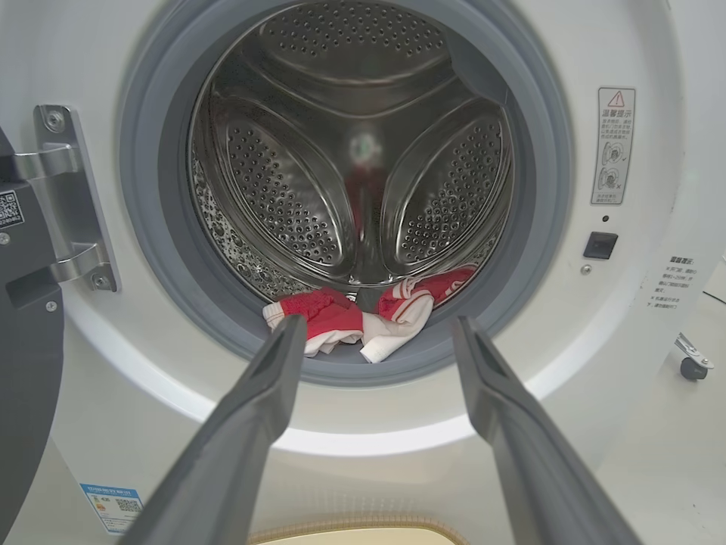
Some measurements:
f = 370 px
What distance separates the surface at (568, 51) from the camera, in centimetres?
22.7 cm, roughly.

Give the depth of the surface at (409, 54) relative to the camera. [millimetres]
Approximately 546 mm.

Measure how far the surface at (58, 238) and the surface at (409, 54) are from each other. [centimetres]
approx 49.2 cm

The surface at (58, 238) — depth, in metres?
Depth: 0.269 m.

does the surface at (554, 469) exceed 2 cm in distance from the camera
Yes.

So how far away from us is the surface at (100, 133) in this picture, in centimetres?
The depth is 26.6 cm.

